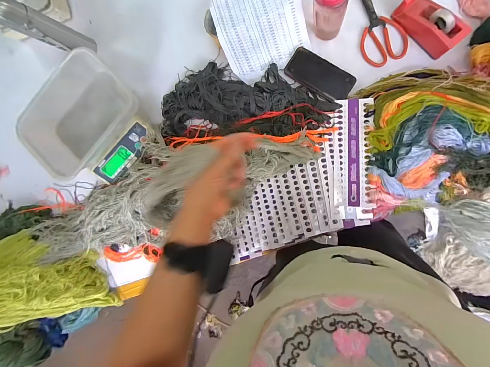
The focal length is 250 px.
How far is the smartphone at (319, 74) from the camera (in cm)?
62.3
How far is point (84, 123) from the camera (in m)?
0.57
